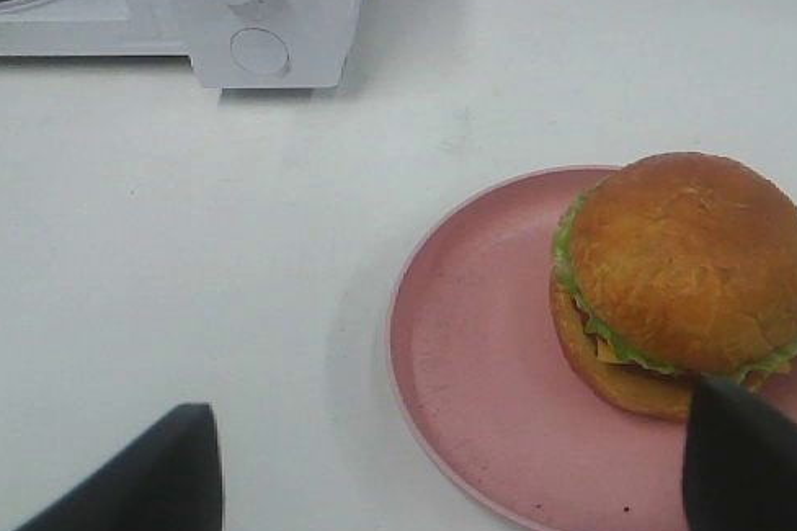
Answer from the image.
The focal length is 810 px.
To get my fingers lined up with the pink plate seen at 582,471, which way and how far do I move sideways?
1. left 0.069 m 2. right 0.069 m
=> 2
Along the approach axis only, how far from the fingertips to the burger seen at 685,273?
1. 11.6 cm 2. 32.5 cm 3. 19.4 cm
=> 3
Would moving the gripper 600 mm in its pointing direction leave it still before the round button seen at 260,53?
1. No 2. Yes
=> 1
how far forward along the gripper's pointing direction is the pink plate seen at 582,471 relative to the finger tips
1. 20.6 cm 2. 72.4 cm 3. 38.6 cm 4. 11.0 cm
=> 1
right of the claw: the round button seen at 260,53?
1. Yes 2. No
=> 2
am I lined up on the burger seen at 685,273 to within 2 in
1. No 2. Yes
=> 1
